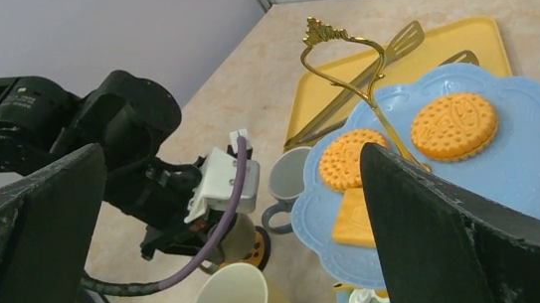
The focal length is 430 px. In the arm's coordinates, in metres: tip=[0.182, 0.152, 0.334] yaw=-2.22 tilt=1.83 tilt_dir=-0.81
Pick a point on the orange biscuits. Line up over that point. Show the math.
Orange biscuits: pixel (453, 126)
Where the gripper would land: below the picture
Offset right in the picture ~ 0.079 m
Offset up in the picture ~ 0.079 m
Picture right, in the arm's axes = (cos(yaw), sin(yaw)) = (cos(-2.22), sin(-2.22)) = (-0.605, -0.797)
Picture up, in the arm's axes = (-sin(yaw), cos(yaw)) = (0.797, -0.605)
Move = offset right * picture right + offset up * picture up = 0.079 * (-0.605, -0.797) + 0.079 * (0.797, -0.605) = (0.015, -0.111) m
Target = tip + move = (0.182, 0.152) + (0.015, -0.111) = (0.197, 0.041) m
Length of the move = sqrt(0.015**2 + (-0.111)**2) = 0.112 m
Lined up before the move (within 0.02 m)? 0.112 >= 0.02, so no
